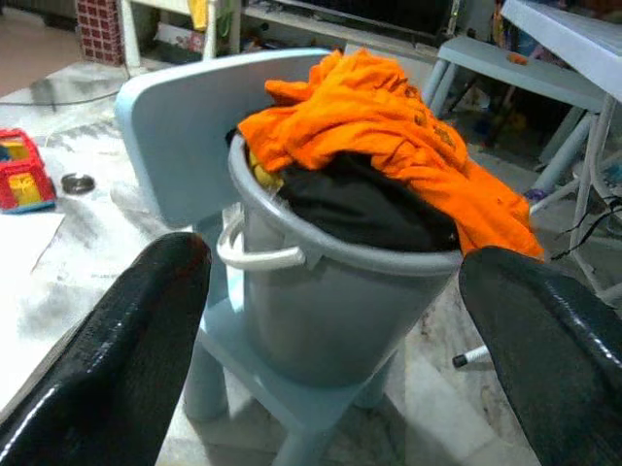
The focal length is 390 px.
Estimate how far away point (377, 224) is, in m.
0.327
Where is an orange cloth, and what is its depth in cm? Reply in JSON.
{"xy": [357, 104], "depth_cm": 37.8}
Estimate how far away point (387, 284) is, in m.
0.360
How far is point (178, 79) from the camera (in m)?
0.401
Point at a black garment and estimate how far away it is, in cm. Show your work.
Location: (348, 199)
Endpoints: (296, 165), (442, 250)
Size in the image = sqrt((442 - 296)^2 + (250 - 165)^2) = 169 px
Physical size: about 15.8 cm
Distance from the camera = focal length * physical size / size in the image = 390 * 15.8 / 169 = 36.5 cm
